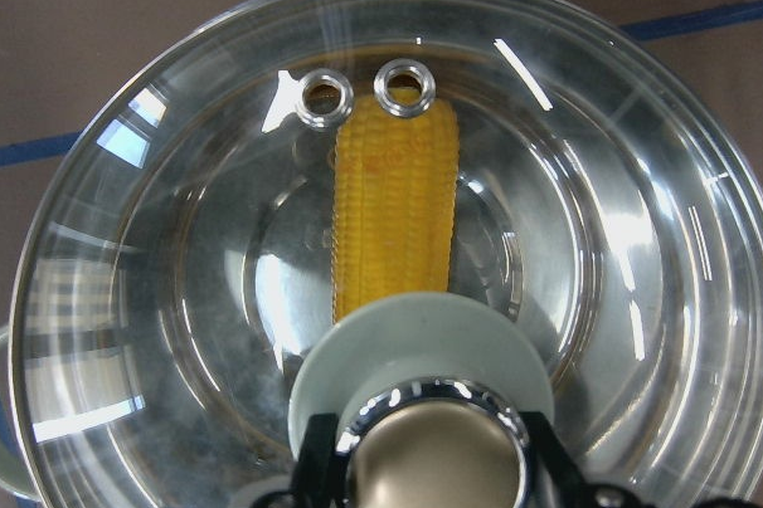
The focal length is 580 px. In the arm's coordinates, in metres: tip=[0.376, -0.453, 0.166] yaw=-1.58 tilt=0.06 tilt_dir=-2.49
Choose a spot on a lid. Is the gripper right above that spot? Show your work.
Lid: pixel (615, 230)
Spot straight below the gripper: (425, 444)
Error right in the image ≈ 0.085 m
Error up in the image ≈ 0.047 m
Image right, in the arm's axes = (cos(yaw), sin(yaw)) = (cos(-1.58), sin(-1.58)) = (-0.009, -1.000)
Image up, in the arm's axes = (-sin(yaw), cos(yaw)) = (1.000, -0.009)
Move = error right * image right + error up * image up = 0.085 * (-0.009, -1.000) + 0.047 * (1.000, -0.009) = (0.046, -0.085) m
Target = tip + move = (0.376, -0.453) + (0.046, -0.085) = (0.422, -0.538) m
Length of the move = sqrt(0.046^2 + (-0.085)^2) = 0.097 m
Lined up (within 0.02 m)? 0.097 >= 0.02, so no
